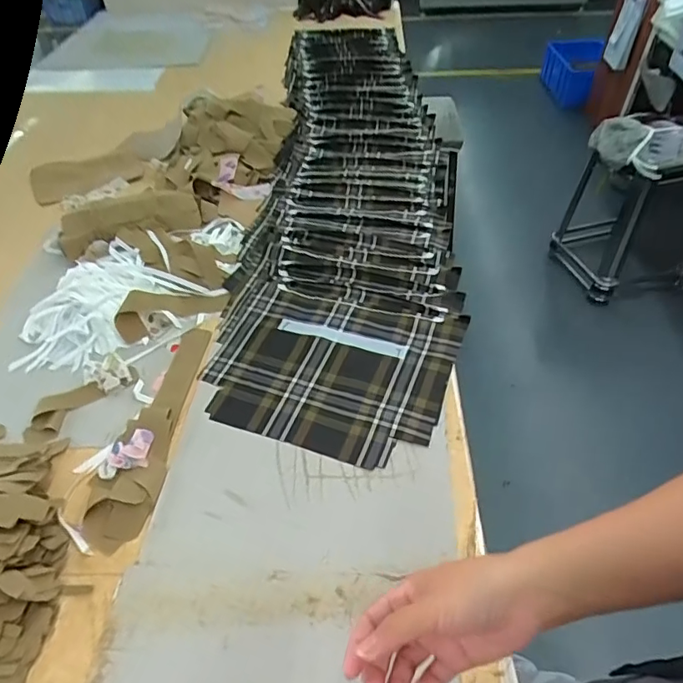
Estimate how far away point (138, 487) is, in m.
0.713
